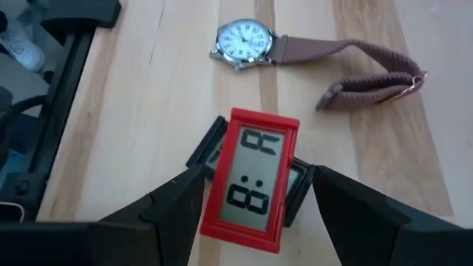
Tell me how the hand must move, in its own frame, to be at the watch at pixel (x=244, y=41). 0.5 centimeters to the left, 5.8 centimeters up, 8.4 centimeters forward
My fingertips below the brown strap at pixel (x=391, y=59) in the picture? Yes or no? Yes
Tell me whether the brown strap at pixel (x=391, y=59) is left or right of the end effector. Right
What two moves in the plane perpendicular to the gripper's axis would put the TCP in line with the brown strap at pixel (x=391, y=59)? 8.0 centimeters to the right, 4.8 centimeters up
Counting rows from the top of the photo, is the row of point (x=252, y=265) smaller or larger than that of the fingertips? Larger
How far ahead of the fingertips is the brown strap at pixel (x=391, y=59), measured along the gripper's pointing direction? 4.9 centimeters
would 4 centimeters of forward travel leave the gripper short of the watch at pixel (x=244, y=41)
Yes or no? Yes
